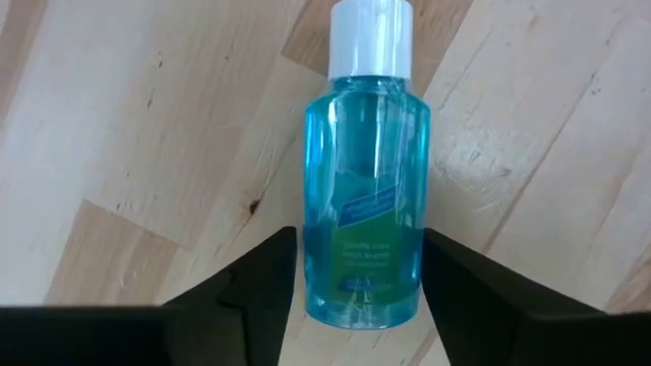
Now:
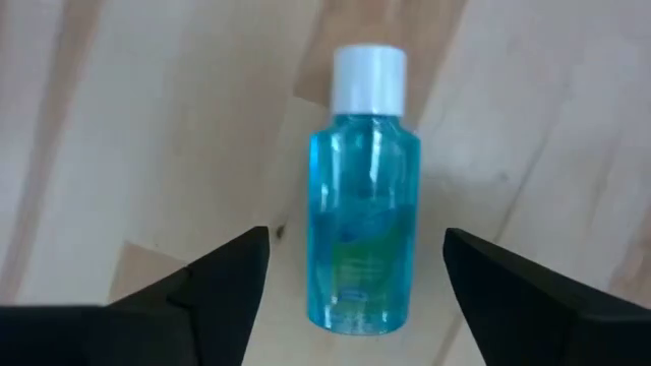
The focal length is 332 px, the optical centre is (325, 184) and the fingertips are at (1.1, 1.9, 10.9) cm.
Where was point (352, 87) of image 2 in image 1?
[354, 46]
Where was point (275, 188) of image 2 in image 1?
[253, 158]
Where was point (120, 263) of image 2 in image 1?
[77, 224]
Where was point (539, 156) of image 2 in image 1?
[549, 152]
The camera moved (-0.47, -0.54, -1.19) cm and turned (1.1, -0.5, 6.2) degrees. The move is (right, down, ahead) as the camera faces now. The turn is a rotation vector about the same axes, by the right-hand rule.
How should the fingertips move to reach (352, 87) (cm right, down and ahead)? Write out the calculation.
Same point in image 1: (354, 46)
Lens distortion: small
With the camera's turn undone = (354, 46) rotated by (-1.1, 0.5, -6.2) degrees = (342, 51)
Shift in y = 51 - 87 = -36 px
Pixels from centre = 51 - 184 = -133 px
Depth = (focal length × move down - pixels from centre × move ahead) / shift = (332 × (-0.54) - (-133) × (-1.19)) / (-36) = (-179.28 - 158.27) / (-36) = -337.55 / (-36) = 9.4 cm
Right of the camera = (x - centre x) × depth / focal length = (352 - 325) × 9.4 / 332 = 0.8 cm
Down from the camera = (y - centre y) × depth / focal length = (87 - 184) × 9.4 / 332 = -2.7 cm
From the fingertips = (right, down, depth) - fingertips = (0.8, -2.7, 9.4) - (1.1, 1.9, 10.9) = (-0.3, -4.6, -1.5) cm
Between the fingers? no
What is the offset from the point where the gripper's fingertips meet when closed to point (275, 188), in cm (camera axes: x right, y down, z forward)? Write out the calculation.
Same point in image 1: (253, 158)
Lens distortion: small
With the camera's turn undone = (253, 158) rotated by (-1.1, 0.5, -6.2) degrees = (254, 172)
Shift in x = 254 - 275 = -21 px
Pixels from centre = 254 - 325 = -71 px
Depth = (focal length × move right - pixels from centre × move ahead) / shift = (332 × (-0.47) - (-71) × (-1.19)) / (-21) = (-156.04 - 84.49) / (-21) = -240.53 / (-21) = 11.5 cm
Right of the camera = (x - centre x) × depth / focal length = (275 - 325) × 11.5 / 332 = -1.7 cm
Down from the camera = (y - centre y) × depth / focal length = (188 - 184) × 11.5 / 332 = 0.1 cm
From the fingertips = (right, down, depth) - fingertips = (-1.7, 0.1, 11.5) - (1.1, 1.9, 10.9) = (-2.8, -1.8, 0.6) cm
Between the fingers? maybe
